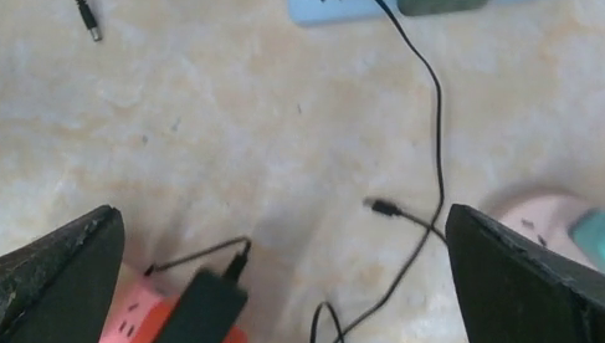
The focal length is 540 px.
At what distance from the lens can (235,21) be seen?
15.08 inches

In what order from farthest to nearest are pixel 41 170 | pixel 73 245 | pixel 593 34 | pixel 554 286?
pixel 41 170 > pixel 593 34 > pixel 73 245 > pixel 554 286

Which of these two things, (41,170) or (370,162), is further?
(41,170)

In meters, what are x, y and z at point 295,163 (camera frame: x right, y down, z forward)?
(-0.005, -0.006, 0.383)

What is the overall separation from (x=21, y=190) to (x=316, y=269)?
230 mm

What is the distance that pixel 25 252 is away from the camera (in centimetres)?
10.9

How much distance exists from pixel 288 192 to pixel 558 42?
21.2 cm

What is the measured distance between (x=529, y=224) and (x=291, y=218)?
15.8cm

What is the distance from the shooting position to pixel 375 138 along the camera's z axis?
376 millimetres

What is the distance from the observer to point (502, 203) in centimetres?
36.9

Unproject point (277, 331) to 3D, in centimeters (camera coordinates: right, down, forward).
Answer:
(-1.8, 11.3, 39.0)

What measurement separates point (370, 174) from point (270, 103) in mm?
87

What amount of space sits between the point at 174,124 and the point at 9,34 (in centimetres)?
14.9

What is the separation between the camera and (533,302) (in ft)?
0.320

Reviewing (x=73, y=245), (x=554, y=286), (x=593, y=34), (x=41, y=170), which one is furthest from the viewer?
(x=41, y=170)

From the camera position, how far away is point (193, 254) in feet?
1.292

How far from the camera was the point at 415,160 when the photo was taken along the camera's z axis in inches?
14.73

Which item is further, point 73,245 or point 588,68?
point 588,68

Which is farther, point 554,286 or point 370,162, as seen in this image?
point 370,162

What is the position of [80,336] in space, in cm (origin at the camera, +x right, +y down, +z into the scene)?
(-4.9, 3.6, 12.0)

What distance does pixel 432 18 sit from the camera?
36.8 cm

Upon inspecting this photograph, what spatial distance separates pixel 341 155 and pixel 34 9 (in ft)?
0.845

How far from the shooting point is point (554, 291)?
0.092 meters
